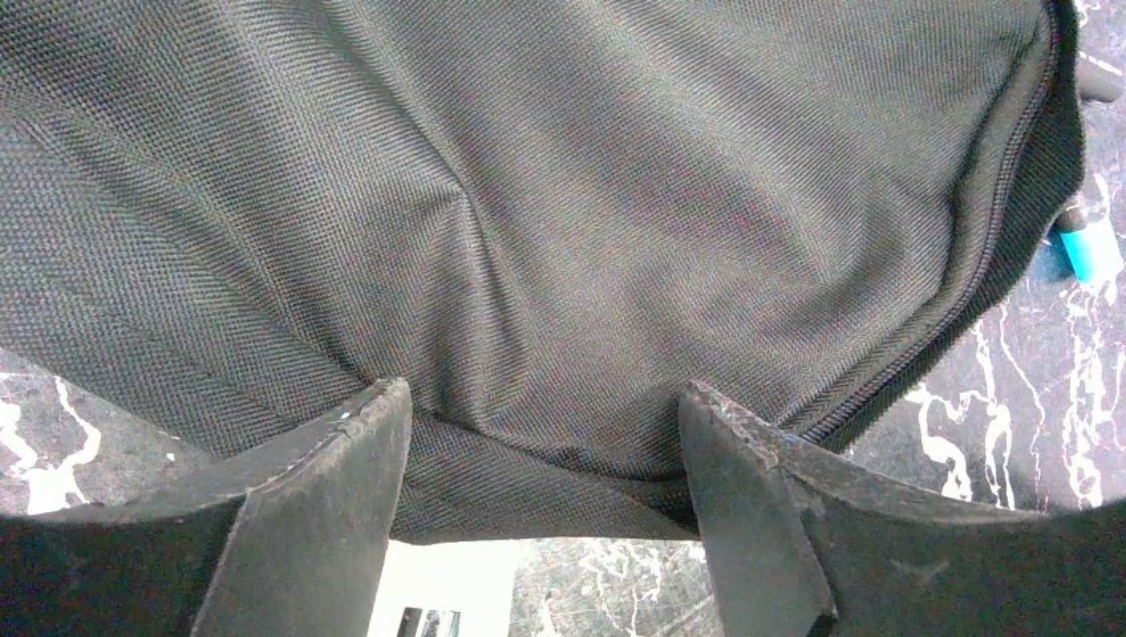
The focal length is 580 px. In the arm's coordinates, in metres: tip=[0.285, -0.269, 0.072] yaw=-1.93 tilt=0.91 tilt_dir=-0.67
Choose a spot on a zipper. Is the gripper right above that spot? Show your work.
Zipper: pixel (988, 254)
Going straight down, the gripper lands at: (523, 384)
Gap right in the image ≈ 0.154 m
Gap up in the image ≈ 0.040 m
Image right, in the arm's axes = (cos(yaw), sin(yaw)) = (cos(-1.93), sin(-1.93)) = (-0.352, -0.936)
Image up, in the arm's axes = (-sin(yaw), cos(yaw)) = (0.936, -0.352)
Move = gap right * image right + gap up * image up = 0.154 * (-0.352, -0.936) + 0.040 * (0.936, -0.352) = (-0.017, -0.158) m
Goal = tip + move = (0.285, -0.269) + (-0.017, -0.158) = (0.268, -0.427) m
Length of the move = sqrt((-0.017)^2 + (-0.158)^2) = 0.159 m
Lined up (within 0.02 m)? 0.159 >= 0.02, so no
